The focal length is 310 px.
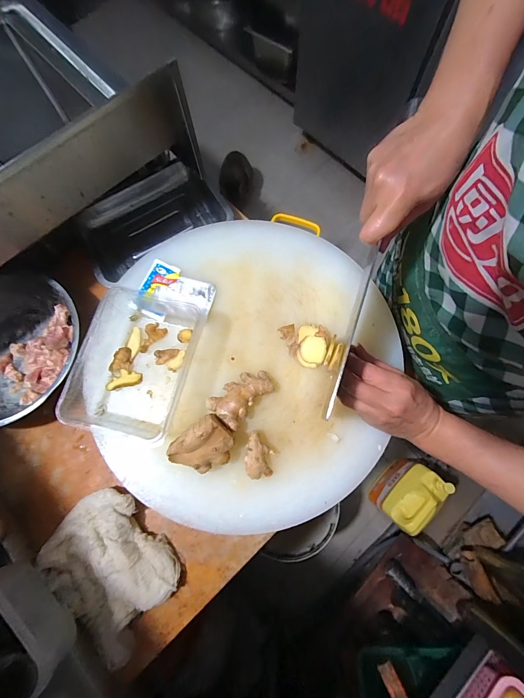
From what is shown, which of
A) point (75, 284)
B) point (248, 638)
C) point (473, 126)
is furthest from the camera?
point (248, 638)

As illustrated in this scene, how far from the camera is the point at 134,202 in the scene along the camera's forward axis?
0.55 meters

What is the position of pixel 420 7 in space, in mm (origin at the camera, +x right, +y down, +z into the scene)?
(502, -1085, 972)

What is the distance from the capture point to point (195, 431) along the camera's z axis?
0.33 metres

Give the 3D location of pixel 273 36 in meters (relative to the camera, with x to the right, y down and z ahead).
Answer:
(0.044, -1.209, 1.183)

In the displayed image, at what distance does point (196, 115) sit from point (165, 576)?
73.07 inches

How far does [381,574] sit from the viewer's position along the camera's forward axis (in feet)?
2.58

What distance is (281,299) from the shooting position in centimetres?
41.7

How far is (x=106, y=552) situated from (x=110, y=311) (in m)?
0.30

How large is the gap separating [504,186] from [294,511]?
349 mm

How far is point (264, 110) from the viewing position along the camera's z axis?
156.1 cm

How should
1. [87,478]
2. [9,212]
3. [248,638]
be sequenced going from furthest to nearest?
[248,638]
[87,478]
[9,212]

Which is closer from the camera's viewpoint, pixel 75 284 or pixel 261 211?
pixel 75 284

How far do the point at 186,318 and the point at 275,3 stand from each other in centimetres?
145.2

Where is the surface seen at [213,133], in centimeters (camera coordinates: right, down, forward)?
(-24.5, -110.1, 155.9)

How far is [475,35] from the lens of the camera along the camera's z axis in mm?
234

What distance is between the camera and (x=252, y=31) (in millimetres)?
1190

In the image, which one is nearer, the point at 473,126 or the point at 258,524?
the point at 473,126

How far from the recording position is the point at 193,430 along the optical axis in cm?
33.3

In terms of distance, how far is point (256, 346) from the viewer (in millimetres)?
400

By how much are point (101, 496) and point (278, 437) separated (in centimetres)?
25.7

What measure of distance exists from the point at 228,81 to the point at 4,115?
1225mm

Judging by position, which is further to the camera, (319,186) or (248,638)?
(319,186)
